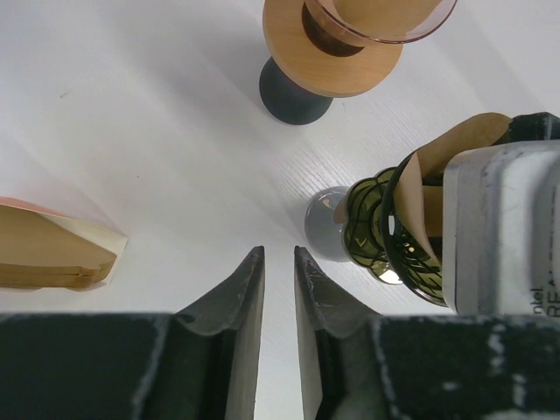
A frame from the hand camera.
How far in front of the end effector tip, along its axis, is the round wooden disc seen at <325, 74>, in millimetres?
Approximately 178 millimetres.
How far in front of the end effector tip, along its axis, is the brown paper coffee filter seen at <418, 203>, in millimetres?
Approximately 43 millimetres.
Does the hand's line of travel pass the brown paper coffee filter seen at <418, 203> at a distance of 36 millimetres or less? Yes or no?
No.
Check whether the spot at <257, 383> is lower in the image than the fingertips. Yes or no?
Yes.
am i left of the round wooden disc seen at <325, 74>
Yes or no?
Yes.
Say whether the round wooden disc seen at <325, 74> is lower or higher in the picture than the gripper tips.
Higher.
